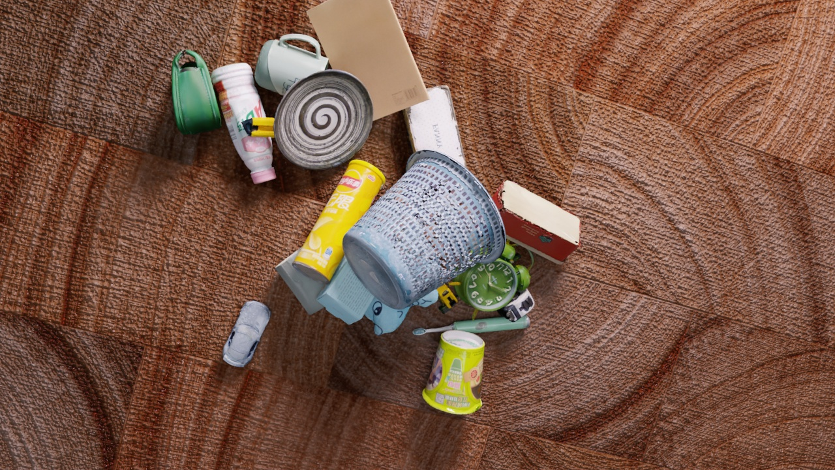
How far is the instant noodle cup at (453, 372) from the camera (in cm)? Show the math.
Opposite edges: (454, 330), (455, 414)
Actual size across the line of sight ≈ 15.3 cm
Size in pixels = √((455 − 454)² + (414 − 330)²) = 84 px
Focal length ≈ 600 px
Depth = focal length × actual size ÷ size in pixels = 600 × 15.3 ÷ 84 = 109.3 cm
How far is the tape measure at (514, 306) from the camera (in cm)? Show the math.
Opposite edges: (500, 315), (529, 290)
Actual size across the line of sight ≈ 7.1 cm
Size in pixels = √((529 − 500)² + (315 − 290)²) = 38 px
Depth = focal length × actual size ÷ size in pixels = 600 × 7.1 ÷ 38 = 112.1 cm
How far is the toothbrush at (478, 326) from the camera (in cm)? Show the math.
Opposite edges: (412, 332), (530, 321)
Actual size across the line of sight ≈ 22.3 cm
Size in pixels = √((530 − 412)² + (332 − 321)²) = 119 px
Depth = focal length × actual size ÷ size in pixels = 600 × 22.3 ÷ 119 = 112.4 cm
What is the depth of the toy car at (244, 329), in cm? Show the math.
Opposite edges: (260, 302), (232, 365)
Actual size across the line of sight ≈ 12.6 cm
Size in pixels = √((260 − 232)² + (365 − 302)²) = 69 px
Depth = focal length × actual size ÷ size in pixels = 600 × 12.6 ÷ 69 = 109.6 cm
